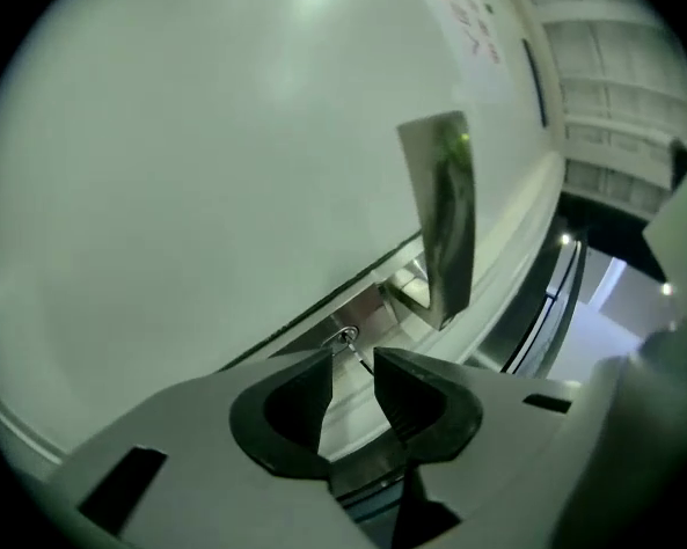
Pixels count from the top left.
In this image, the depth of point (289,271) is roughly 0.11m.
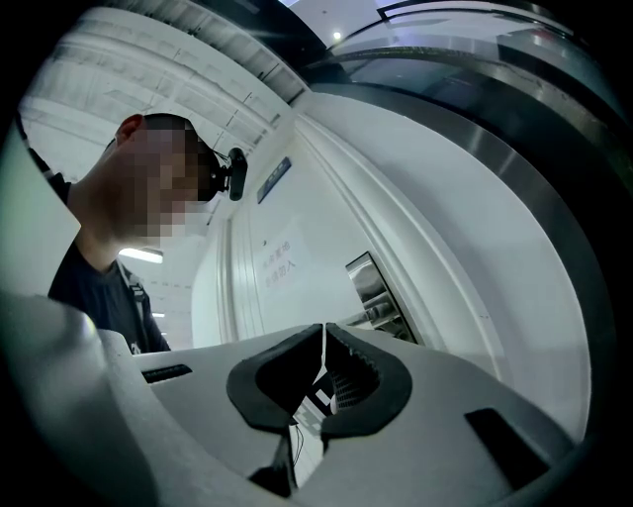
In this image, the depth of point (272,189) is roughly 0.70m.
